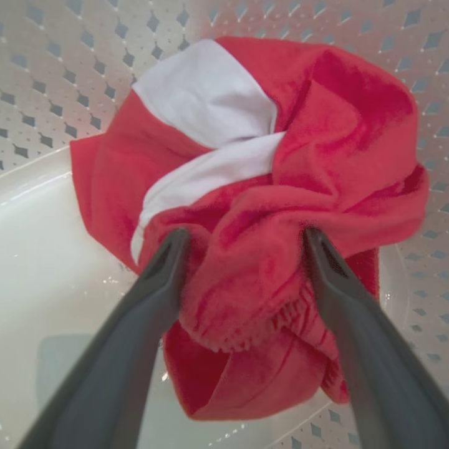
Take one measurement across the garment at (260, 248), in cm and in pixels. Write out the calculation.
True size ≈ 14.8 cm
Endpoints: (228, 37), (285, 408)
Size in pixels = √((285 - 228)² + (408 - 37)²) = 375 px
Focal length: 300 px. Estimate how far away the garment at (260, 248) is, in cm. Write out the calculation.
Depth = focal length × true size / size in pixels = 300 × 14.8 / 375 = 11.8 cm
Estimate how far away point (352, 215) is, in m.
0.11
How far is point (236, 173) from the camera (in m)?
0.12
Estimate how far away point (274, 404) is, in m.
0.12
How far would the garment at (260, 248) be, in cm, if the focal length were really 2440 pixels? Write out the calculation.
Depth = focal length × true size / size in pixels = 2440 × 14.8 / 375 = 96.3 cm
